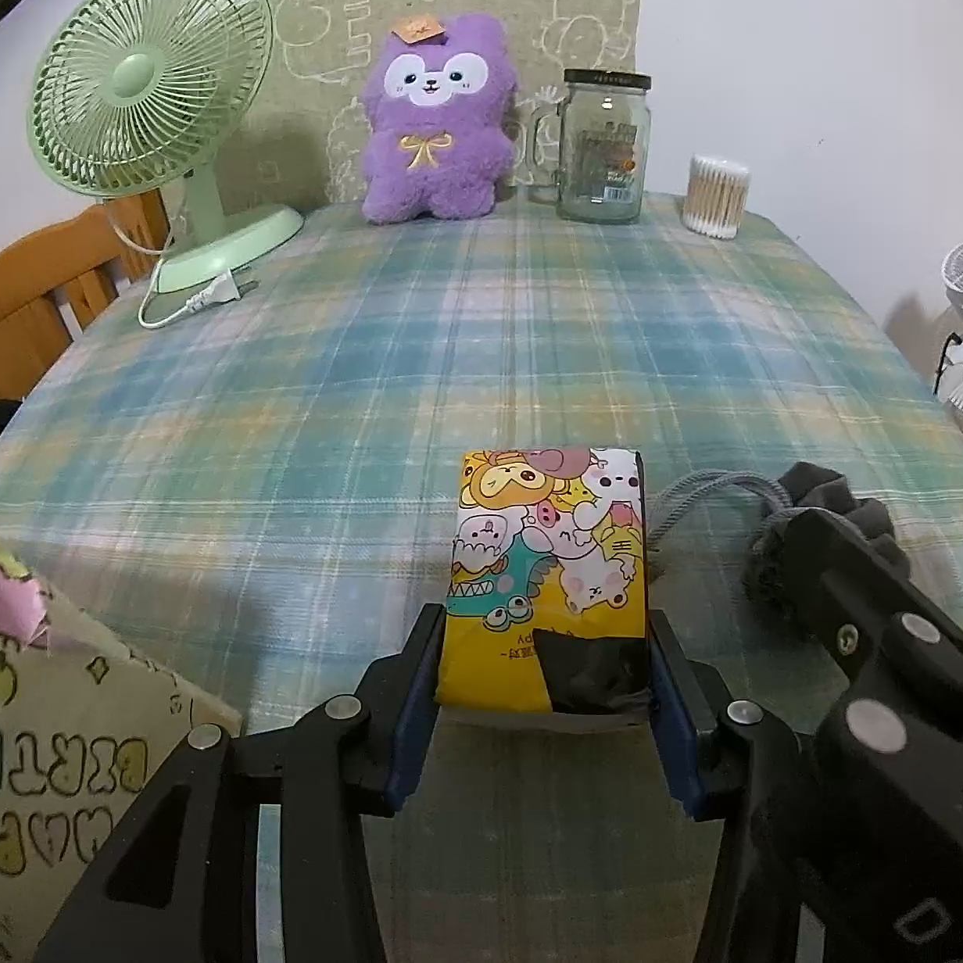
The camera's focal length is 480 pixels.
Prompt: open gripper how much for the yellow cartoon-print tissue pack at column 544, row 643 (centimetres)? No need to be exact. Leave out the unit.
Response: 5

